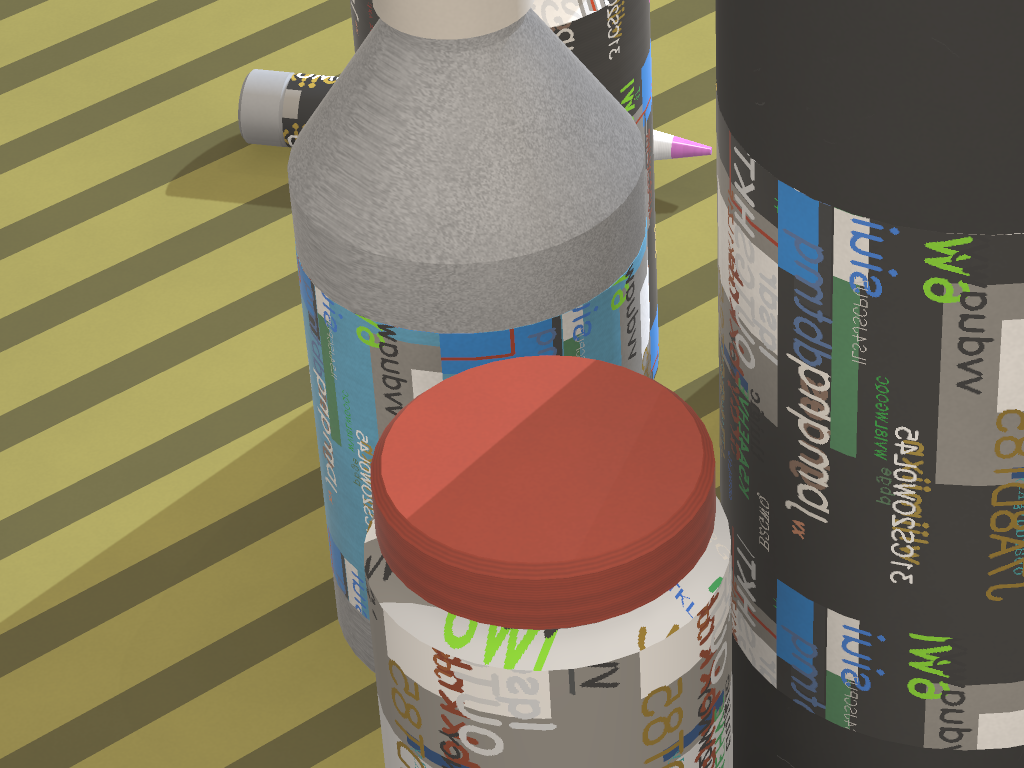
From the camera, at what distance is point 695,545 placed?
0.533m

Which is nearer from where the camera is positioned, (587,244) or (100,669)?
(587,244)

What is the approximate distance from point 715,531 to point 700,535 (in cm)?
1.5

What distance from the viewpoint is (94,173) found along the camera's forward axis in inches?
31.67

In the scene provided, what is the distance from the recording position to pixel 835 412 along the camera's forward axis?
0.538 metres

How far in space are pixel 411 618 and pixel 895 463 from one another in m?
0.086

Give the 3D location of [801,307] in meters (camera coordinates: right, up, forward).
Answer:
(0.048, 0.013, 0.530)

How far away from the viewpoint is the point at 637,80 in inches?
26.09

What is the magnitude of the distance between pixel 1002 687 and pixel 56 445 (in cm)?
24.8

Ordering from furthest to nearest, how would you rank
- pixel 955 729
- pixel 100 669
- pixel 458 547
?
pixel 100 669, pixel 955 729, pixel 458 547

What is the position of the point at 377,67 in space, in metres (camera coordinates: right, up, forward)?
(-0.025, 0.058, 0.582)

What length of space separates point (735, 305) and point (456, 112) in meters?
0.065

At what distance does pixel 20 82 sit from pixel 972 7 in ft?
1.353

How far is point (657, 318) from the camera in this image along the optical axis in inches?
28.21

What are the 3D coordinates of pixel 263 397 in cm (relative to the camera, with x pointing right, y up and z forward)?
(-5.7, -0.3, 73.0)

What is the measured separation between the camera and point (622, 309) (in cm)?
60.4

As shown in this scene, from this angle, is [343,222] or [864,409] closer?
[864,409]

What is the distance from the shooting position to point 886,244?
1.674 ft

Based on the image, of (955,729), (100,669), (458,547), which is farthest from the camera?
(100,669)

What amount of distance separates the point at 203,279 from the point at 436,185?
20.0cm

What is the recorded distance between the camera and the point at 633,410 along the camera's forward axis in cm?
54.8

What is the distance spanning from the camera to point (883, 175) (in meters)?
0.503

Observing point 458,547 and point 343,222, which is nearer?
point 458,547
